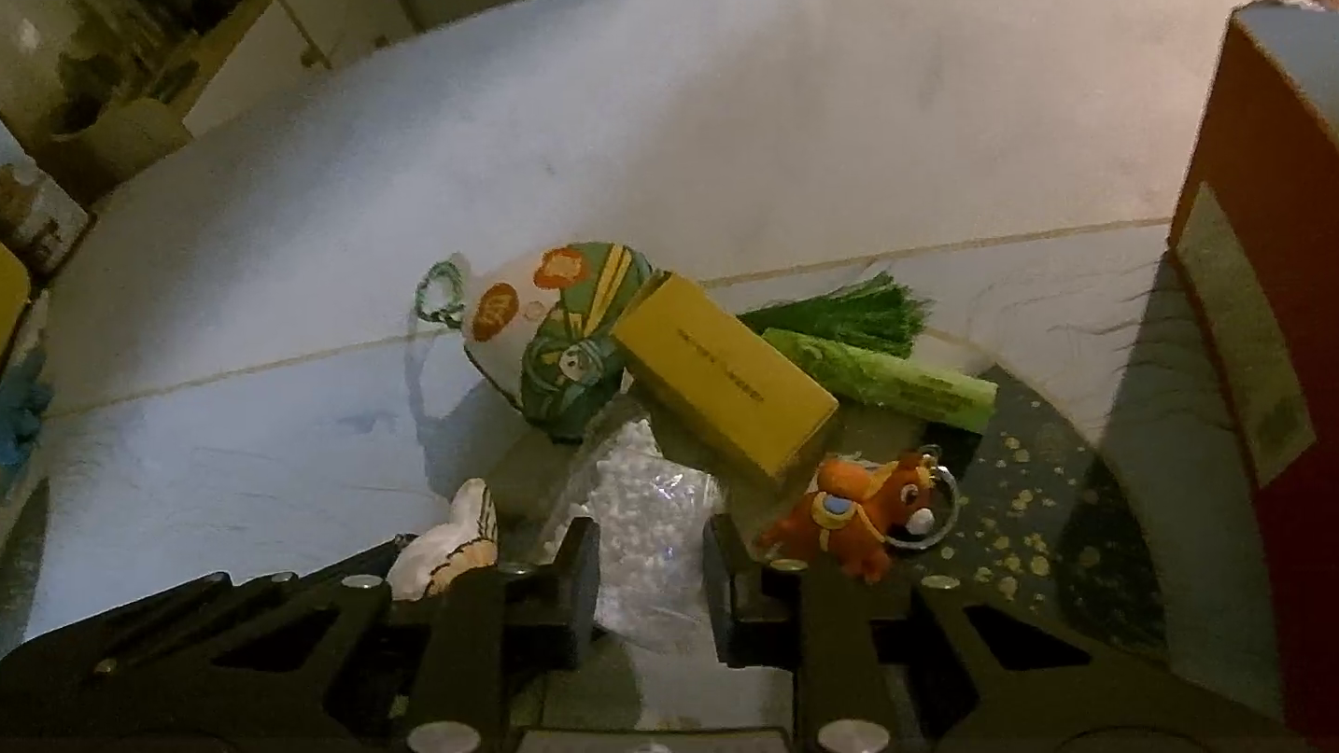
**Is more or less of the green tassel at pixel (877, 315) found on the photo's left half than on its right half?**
Less.

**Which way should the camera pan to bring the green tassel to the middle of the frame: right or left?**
Right.

